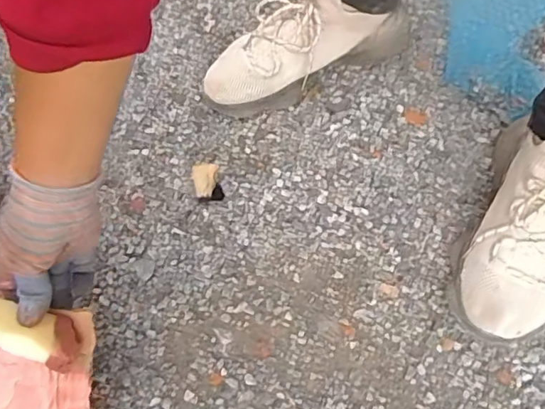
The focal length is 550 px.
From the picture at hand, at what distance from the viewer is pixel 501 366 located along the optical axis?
51.2 centimetres

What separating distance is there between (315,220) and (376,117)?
0.157 m

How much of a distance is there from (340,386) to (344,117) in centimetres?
31.6

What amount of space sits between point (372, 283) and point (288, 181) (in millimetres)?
148

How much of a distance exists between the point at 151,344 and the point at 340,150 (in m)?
0.302

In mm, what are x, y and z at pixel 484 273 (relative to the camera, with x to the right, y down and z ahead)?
(195, 64, 512)

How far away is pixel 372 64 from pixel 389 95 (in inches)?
2.20

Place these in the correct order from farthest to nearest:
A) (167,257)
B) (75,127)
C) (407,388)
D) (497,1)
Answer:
(497,1) > (167,257) > (407,388) > (75,127)

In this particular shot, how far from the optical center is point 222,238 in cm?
57.9

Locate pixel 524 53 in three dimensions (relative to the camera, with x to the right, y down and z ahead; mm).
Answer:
(307, -183, 703)

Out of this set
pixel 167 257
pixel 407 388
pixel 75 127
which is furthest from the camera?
pixel 167 257

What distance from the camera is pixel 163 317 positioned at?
53.2 cm

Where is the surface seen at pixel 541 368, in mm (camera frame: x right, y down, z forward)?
(248, 153, 512)

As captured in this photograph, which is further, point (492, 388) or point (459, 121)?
point (459, 121)

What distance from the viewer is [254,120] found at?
2.198 feet

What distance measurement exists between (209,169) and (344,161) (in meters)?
0.154

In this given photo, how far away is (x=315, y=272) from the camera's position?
1.839ft

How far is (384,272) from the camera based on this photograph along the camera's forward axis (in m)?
0.561

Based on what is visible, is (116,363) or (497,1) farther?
(497,1)

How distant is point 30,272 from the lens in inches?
16.06

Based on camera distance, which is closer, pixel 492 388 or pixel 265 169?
pixel 492 388

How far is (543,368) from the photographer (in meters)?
0.512

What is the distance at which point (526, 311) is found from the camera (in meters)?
0.504
